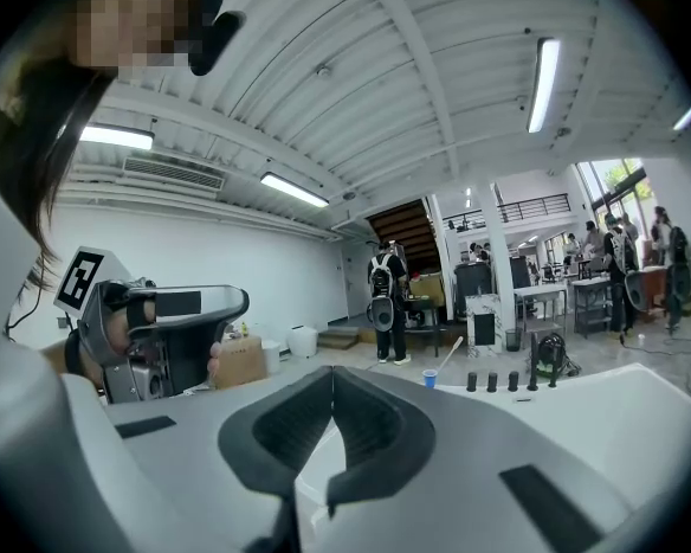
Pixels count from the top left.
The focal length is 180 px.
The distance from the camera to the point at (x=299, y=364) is 263.9 centimetres.
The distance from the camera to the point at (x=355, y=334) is 344.3 centimetres.
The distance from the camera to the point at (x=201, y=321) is 12.4 centimetres.
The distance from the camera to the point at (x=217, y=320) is 13.5 centimetres.
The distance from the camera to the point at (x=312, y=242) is 409.1 centimetres.
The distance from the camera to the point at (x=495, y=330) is 184.0 centimetres.
